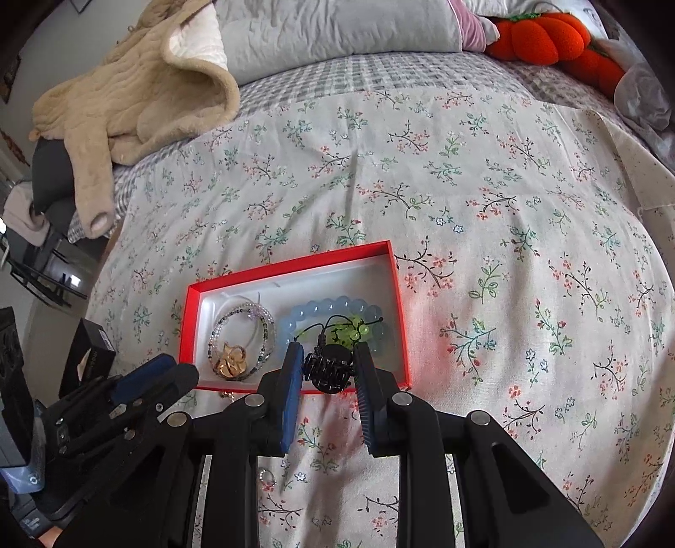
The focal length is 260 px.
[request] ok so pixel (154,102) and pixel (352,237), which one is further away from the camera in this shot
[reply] pixel (154,102)
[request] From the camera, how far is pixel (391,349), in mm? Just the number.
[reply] 150
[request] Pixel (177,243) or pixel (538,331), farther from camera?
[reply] pixel (177,243)
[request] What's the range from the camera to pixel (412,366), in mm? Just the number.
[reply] 184
